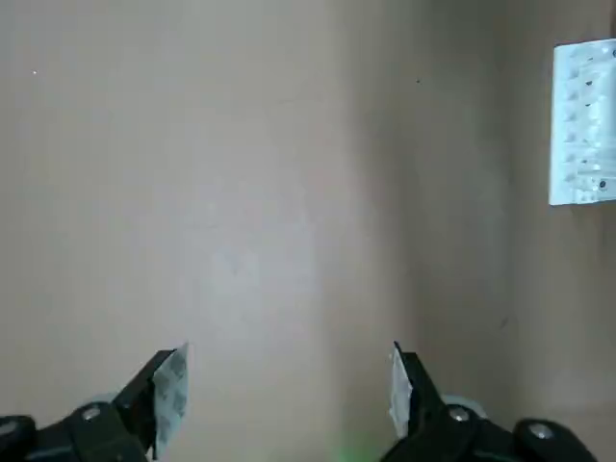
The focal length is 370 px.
The point at (218, 60) lies at roughly 51.8cm from the camera.
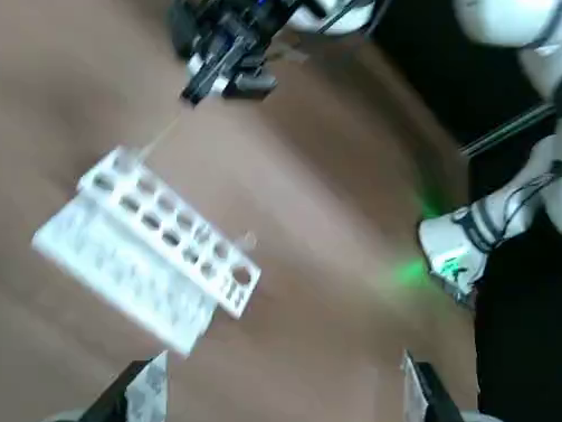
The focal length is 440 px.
The point at (7, 184) lies at roughly 49.8cm from the camera.
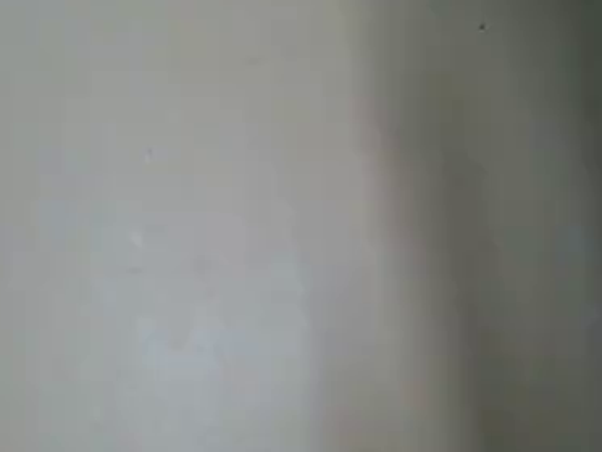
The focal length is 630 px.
The point at (139, 341) lies at roughly 57.7cm from the camera.
